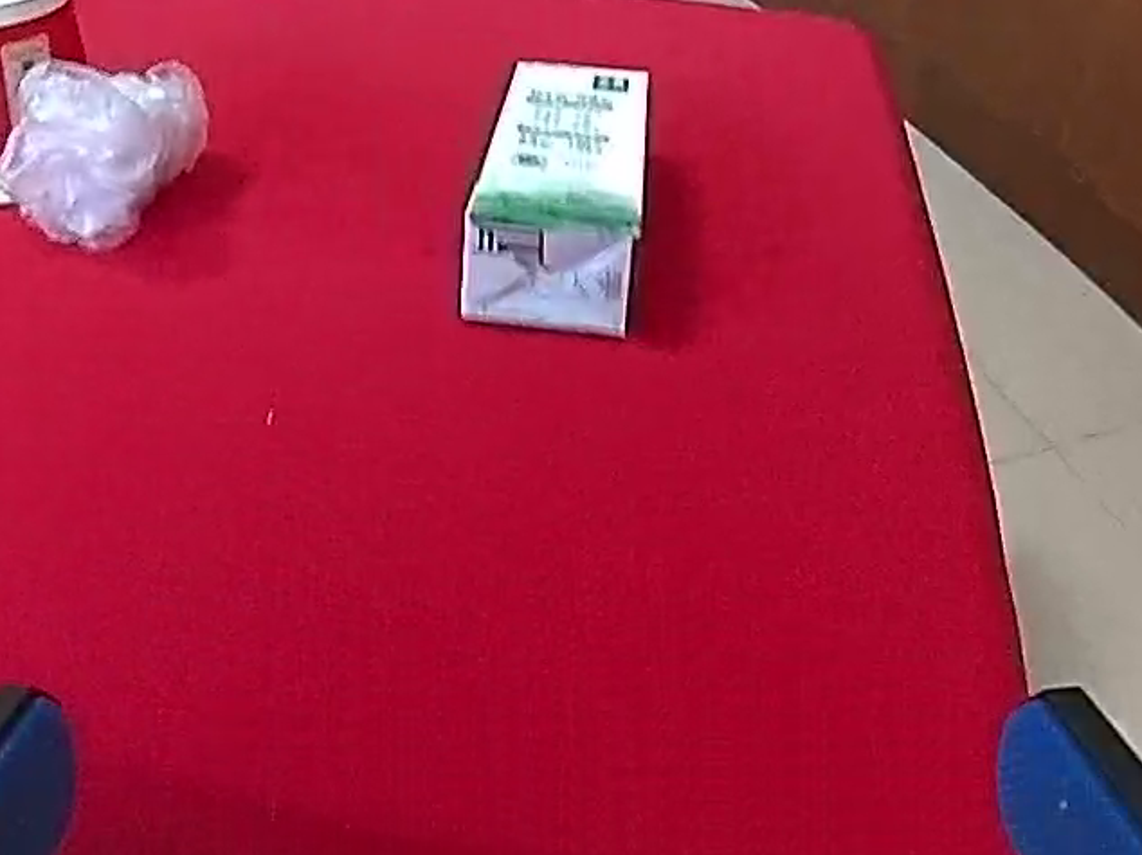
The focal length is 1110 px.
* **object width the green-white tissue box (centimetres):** 5.2
